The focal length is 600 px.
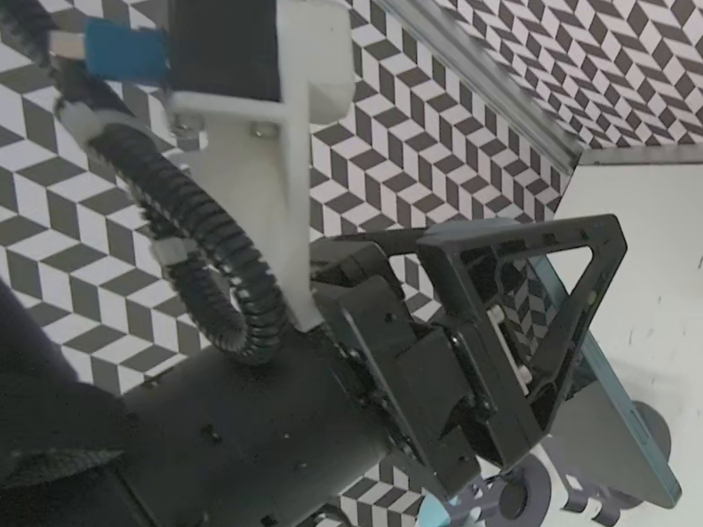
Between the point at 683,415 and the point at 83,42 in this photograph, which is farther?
the point at 683,415

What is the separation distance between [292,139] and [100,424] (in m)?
0.082

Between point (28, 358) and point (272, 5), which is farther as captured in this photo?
point (272, 5)

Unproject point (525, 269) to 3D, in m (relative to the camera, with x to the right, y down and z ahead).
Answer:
(0.060, 0.002, 0.205)

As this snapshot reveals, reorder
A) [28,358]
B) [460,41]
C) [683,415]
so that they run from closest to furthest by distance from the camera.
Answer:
[28,358]
[683,415]
[460,41]

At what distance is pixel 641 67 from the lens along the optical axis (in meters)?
0.511

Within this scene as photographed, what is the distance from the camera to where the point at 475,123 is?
728mm

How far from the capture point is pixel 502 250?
18.4 cm

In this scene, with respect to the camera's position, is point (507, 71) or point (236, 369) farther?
point (507, 71)

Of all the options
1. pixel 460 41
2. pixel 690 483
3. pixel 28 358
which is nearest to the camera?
pixel 28 358

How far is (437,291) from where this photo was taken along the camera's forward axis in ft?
0.589

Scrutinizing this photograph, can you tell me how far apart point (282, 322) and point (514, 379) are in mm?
65

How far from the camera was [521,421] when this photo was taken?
6.84 inches

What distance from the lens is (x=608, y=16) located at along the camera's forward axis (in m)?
0.487

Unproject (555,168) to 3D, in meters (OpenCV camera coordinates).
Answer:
(0.260, -0.119, 0.754)

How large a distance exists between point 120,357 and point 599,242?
20.27 inches

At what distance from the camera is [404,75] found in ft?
2.271

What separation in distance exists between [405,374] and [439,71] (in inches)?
23.32

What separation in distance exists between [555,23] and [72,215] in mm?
437

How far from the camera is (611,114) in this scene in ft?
2.008

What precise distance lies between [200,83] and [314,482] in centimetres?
10.7

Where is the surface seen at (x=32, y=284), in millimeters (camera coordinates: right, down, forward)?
(-229, 19, 607)

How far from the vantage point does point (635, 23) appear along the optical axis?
0.469 metres
